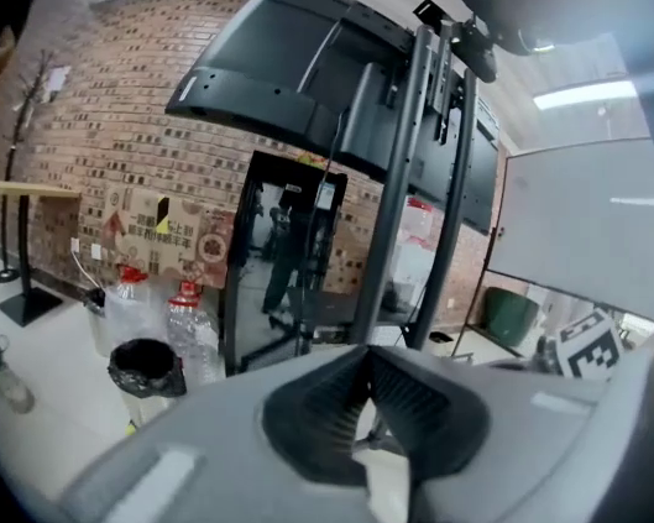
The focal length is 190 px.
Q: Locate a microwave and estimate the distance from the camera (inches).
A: I don't see the microwave anywhere in the frame.
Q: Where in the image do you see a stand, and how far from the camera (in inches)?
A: [388, 188], 13 inches
